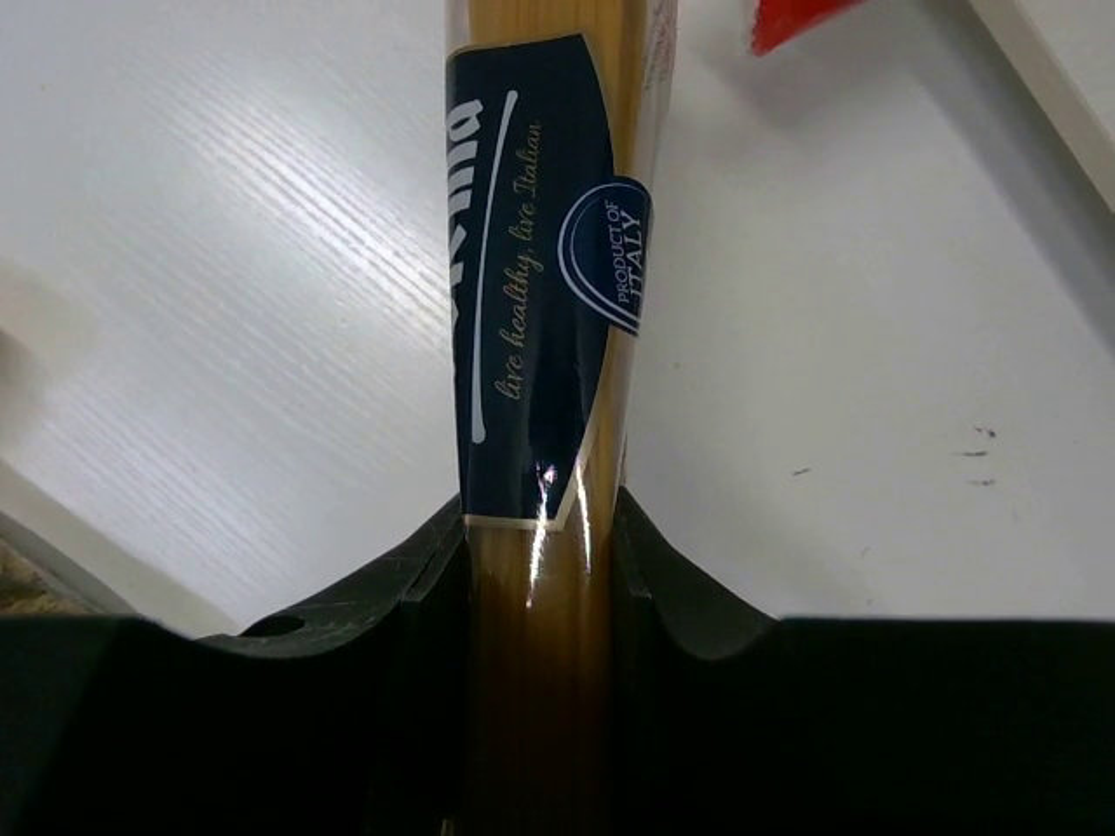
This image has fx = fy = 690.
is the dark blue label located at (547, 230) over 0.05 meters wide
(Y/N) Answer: N
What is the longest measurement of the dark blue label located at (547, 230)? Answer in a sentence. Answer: I make the dark blue label located at (547, 230) about 0.090 meters.
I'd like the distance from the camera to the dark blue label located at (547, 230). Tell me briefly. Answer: Roughly 0.127 meters from the viewpoint.
